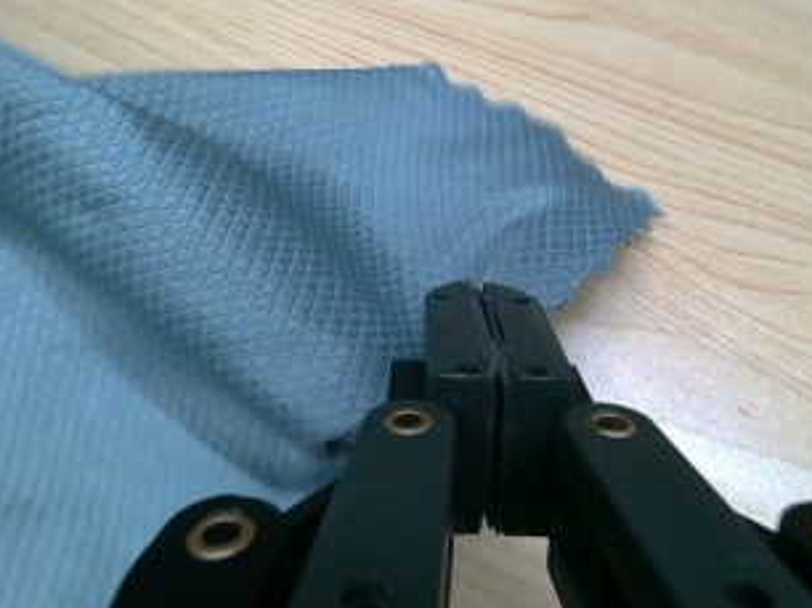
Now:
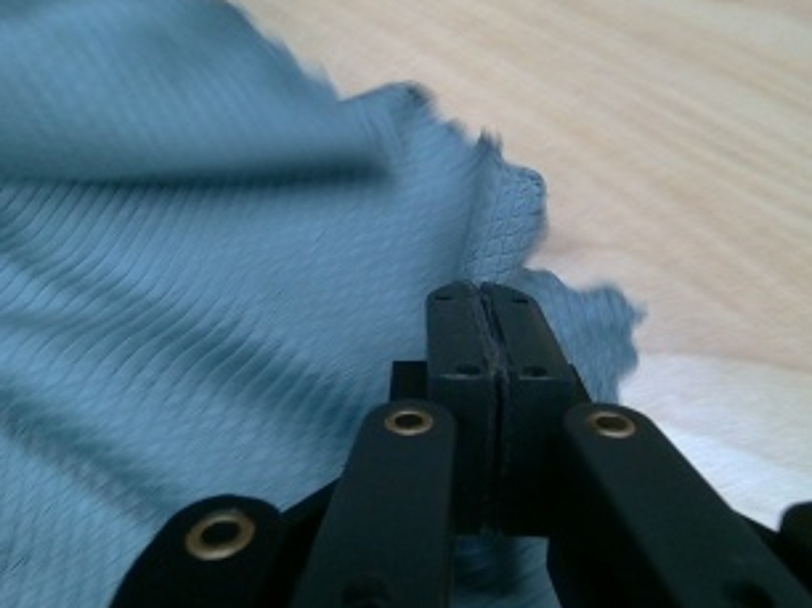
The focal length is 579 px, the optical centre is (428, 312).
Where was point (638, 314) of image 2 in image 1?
hidden
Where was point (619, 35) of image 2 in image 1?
[483, 58]
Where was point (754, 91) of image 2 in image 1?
[601, 96]
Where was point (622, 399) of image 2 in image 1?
hidden
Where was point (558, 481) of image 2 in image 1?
on the gripper
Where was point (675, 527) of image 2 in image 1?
on the gripper
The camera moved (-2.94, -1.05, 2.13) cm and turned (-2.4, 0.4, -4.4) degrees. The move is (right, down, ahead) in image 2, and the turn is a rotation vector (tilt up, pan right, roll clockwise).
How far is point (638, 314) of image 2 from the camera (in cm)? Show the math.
Same point in image 1: hidden, so can't triangulate
Depth by eye: about 12.3 cm
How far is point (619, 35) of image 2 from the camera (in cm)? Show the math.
Same point in image 1: (483, 58)
Lens distortion: small
Without the rotation = (483, 58) rotated by (2.4, -0.4, 4.4) degrees = (501, 34)
Disparity in x = 501 - 619 = -118 px
Pixels from centre = 501 - 428 = 73 px
Depth = (focal length * move right - pixels from centre * move ahead) / disparity = (579 * (-2.94) - 73 * 2.13) / (-118) = (-1702.26 - 155.49) / (-118) = -1857.75 / (-118) = 15.7 cm
